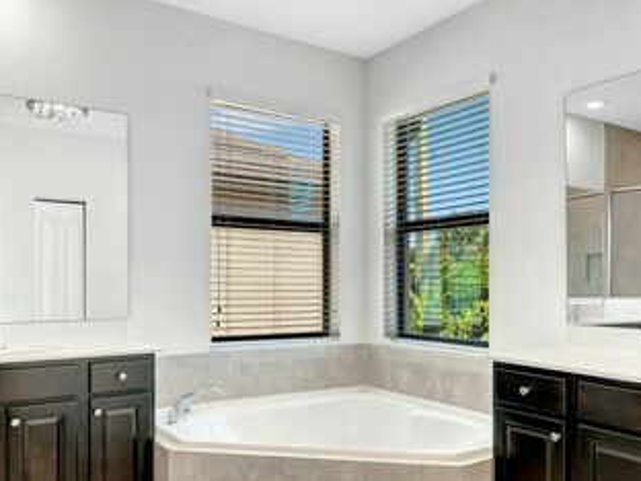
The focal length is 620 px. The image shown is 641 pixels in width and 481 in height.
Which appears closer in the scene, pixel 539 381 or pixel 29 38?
pixel 539 381

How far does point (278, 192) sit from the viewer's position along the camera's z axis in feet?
12.5

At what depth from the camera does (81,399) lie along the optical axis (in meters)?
2.70

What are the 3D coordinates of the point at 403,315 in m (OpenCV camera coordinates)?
(0.53, 0.48, 3.82)

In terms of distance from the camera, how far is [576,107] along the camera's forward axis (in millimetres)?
2784

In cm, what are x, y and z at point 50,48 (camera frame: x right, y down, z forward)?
(-128, -90, 318)

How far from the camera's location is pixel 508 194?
309 centimetres

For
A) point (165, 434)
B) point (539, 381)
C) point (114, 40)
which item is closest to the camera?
point (539, 381)

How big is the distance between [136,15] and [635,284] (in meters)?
2.75

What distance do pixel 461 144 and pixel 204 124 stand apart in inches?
55.6

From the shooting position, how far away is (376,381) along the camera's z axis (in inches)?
150

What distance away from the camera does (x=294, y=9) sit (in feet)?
11.4

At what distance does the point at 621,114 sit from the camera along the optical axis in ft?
8.60

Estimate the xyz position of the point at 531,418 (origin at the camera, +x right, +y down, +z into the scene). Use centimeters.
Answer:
(83, 70, 233)

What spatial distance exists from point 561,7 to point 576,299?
1322mm

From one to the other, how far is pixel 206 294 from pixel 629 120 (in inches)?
88.5

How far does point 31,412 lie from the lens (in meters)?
2.58

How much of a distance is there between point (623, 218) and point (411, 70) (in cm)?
166

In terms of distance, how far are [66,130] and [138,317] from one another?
972 millimetres

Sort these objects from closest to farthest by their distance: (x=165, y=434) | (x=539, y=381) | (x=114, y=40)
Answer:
(x=539, y=381) < (x=165, y=434) < (x=114, y=40)

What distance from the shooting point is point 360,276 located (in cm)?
400

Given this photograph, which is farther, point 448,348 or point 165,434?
point 448,348

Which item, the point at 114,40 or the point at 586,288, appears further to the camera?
the point at 114,40
